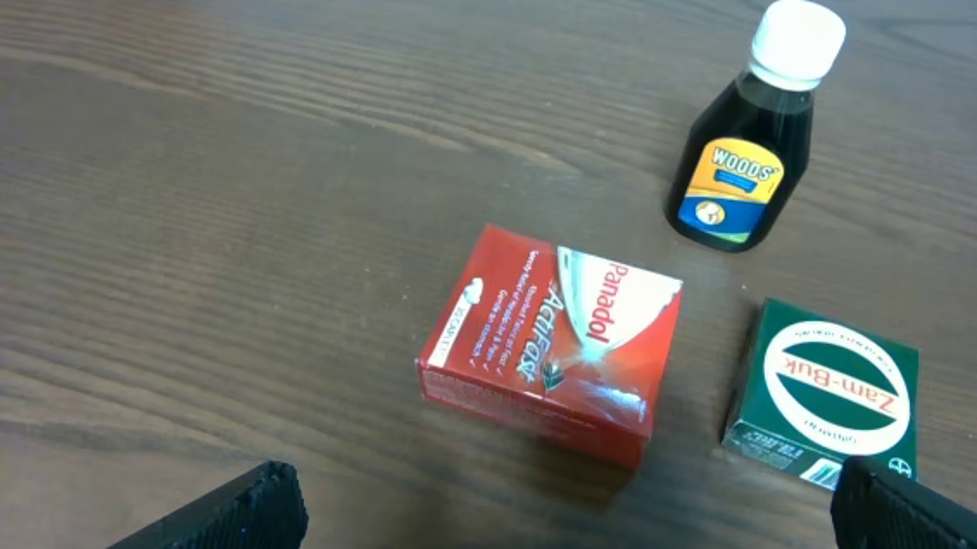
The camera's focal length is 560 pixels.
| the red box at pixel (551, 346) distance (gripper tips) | 11.2cm |
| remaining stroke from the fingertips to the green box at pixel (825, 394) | 10.1cm |
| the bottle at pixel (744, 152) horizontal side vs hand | Right |
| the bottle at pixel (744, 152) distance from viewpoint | 23.6cm |
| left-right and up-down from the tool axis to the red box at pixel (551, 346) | 0.1cm left and 3.7cm down |
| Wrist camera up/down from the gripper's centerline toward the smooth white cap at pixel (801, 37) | Up |
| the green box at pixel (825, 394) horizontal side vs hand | Right |
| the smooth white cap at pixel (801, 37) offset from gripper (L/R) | 9.0cm right |
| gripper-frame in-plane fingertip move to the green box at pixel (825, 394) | 10.3cm right and 5.5cm down |
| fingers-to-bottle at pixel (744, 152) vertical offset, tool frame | 2.1cm up |
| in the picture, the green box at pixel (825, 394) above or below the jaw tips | Above |
